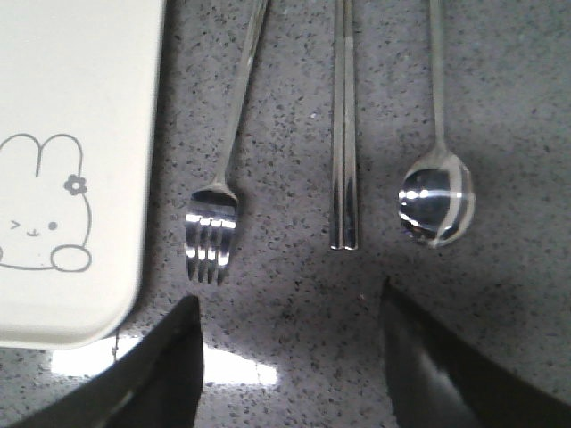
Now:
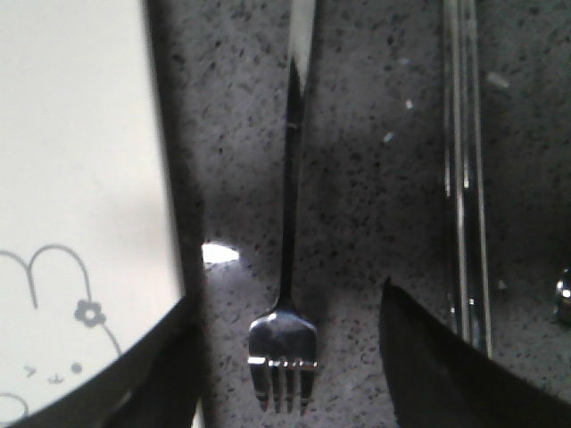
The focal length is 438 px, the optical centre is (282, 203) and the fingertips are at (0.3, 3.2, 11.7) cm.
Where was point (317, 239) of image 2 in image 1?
[248, 156]
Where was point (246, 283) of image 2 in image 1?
[194, 180]
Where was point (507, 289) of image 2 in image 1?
[371, 204]
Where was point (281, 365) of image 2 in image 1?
[210, 224]
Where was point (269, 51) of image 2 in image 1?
[234, 41]
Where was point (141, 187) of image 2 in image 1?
[136, 106]
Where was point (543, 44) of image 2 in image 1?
[393, 59]
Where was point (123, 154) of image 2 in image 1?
[129, 84]
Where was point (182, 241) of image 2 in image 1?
[155, 145]
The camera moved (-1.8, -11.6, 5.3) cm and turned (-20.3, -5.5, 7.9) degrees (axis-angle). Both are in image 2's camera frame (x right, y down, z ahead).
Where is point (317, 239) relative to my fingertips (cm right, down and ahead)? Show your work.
Match in image 1: (248, 156)
Lens distortion: small
Corrected for the turn = (248, 156) rotated by (20.3, 5.5, -7.9) degrees = (271, -11)
Shift in y = -11 - 239 = -250 px
Pixels from centre = -11 - 203 = -214 px
Depth = (focal length × move down - pixels from centre × move ahead) / shift = (438 × (-11.6) - (-214) × 5.3) / (-250) = (-5080.8 - (-1134.2)) / (-250) = -3946.6 / (-250) = 15.8 cm
Right of the camera = (x - centre x) × depth / focal length = (317 - 282) × 15.8 / 438 = 1.3 cm
Down from the camera = (y - centre y) × depth / focal length = (239 - 203) × 15.8 / 438 = 1.3 cm
Offset = (right, down, depth) - fingertips = (1.3, 1.3, 15.8) - (0.3, 3.2, 11.7) = (1.0, -1.9, 4.1) cm
Between the fingers? no
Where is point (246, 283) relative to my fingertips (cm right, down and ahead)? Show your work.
Match in image 1: (194, 180)
Lens distortion: small
Corrected for the turn = (194, 180) rotated by (20.3, 5.5, -7.9) degrees = (218, 27)
Shift in y = 27 - 283 = -256 px
Pixels from centre = 27 - 203 = -176 px
Depth = (focal length × move down - pixels from centre × move ahead) / shift = (438 × (-11.6) - (-176) × 5.3) / (-256) = (-5080.8 - (-932.8)) / (-256) = -4148 / (-256) = 16.2 cm
Right of the camera = (x - centre x) × depth / focal length = (246 - 282) × 16.2 / 438 = -1.3 cm
Down from the camera = (y - centre y) × depth / focal length = (283 - 203) × 16.2 / 438 = 3.0 cm
Offset = (right, down, depth) - fingertips = (-1.3, 3.0, 16.2) - (0.3, 3.2, 11.7) = (-1.6, -0.2, 4.5) cm
Between the fingers? no
